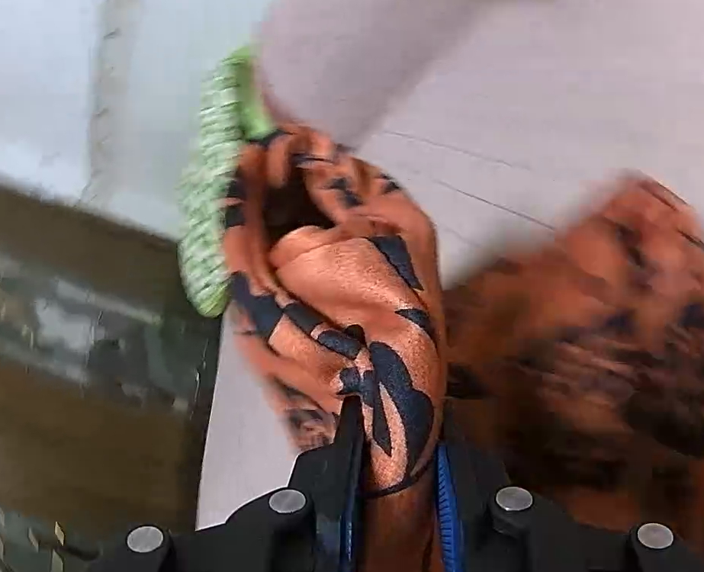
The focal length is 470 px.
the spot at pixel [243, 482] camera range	67.1 centimetres.
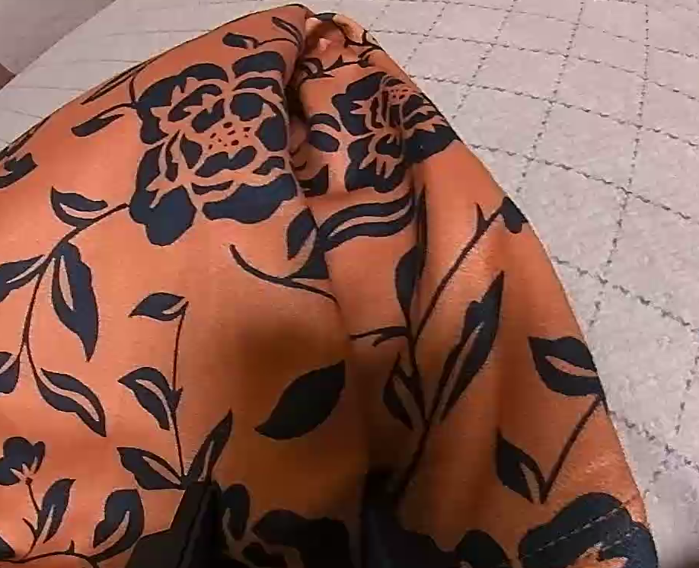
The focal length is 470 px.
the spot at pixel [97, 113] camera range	15.2 centimetres.
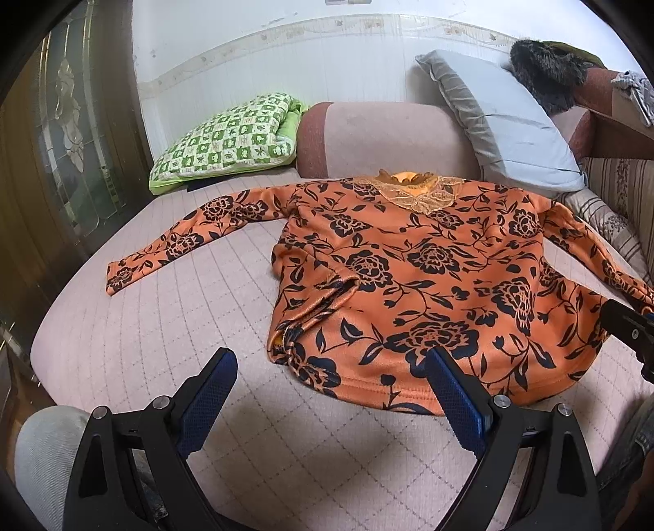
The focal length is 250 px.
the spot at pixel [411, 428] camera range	15.3 centimetres.
